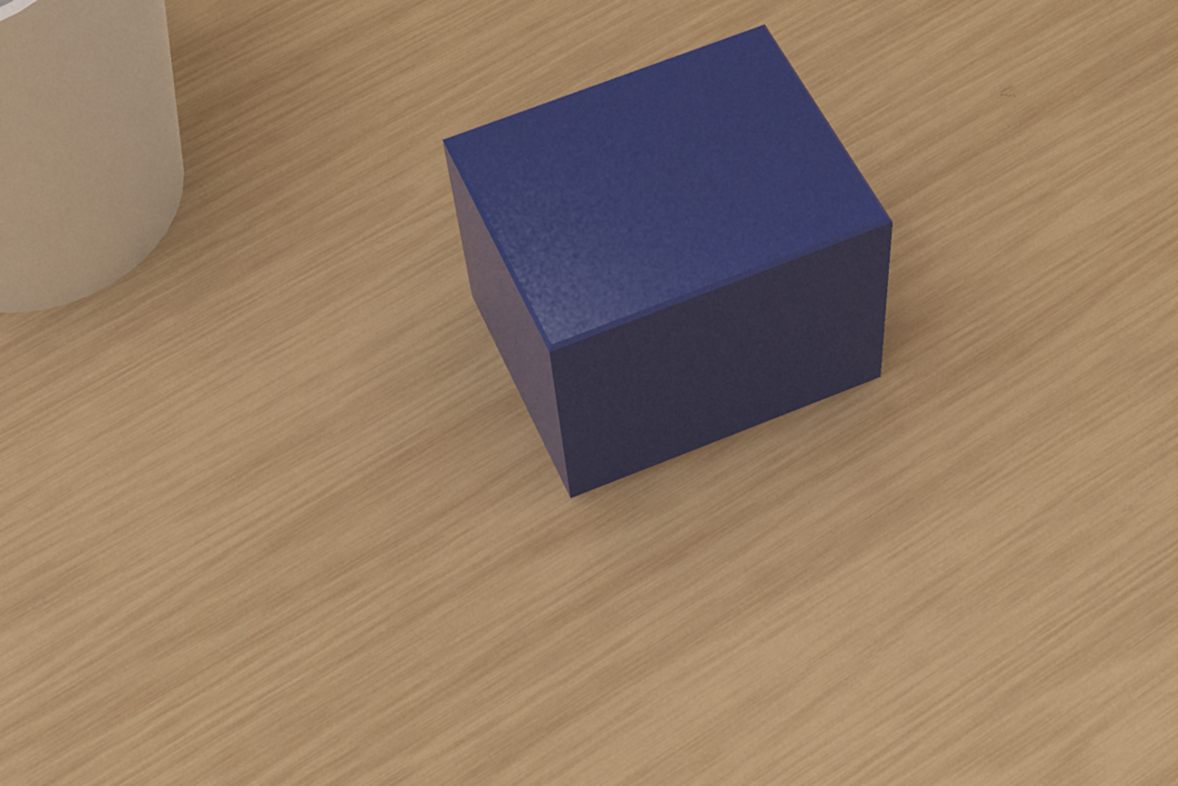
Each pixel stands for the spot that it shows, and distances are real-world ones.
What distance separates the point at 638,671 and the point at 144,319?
13.1 centimetres

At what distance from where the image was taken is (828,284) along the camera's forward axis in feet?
1.282

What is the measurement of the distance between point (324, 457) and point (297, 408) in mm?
13

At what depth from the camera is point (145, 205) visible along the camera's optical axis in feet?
1.450

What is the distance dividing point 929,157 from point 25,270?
188mm

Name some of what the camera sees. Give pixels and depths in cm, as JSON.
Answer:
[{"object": "box", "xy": [672, 257], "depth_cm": 38.1}]

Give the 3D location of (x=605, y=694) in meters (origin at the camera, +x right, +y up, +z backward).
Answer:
(0.003, -0.055, -0.390)

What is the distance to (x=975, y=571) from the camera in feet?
1.310

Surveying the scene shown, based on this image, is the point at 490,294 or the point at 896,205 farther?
the point at 896,205

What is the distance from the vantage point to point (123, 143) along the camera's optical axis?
42.0 cm

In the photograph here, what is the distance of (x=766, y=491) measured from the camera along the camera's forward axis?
0.412m

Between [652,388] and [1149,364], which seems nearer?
[652,388]

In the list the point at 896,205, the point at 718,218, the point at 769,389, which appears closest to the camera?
the point at 718,218

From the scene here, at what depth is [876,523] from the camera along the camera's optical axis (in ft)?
1.333

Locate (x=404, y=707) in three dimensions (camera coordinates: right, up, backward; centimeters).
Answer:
(-3.4, -5.7, -39.2)

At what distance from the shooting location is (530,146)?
398 mm

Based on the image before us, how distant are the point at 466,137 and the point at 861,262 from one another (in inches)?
3.02

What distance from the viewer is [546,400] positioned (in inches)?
15.62
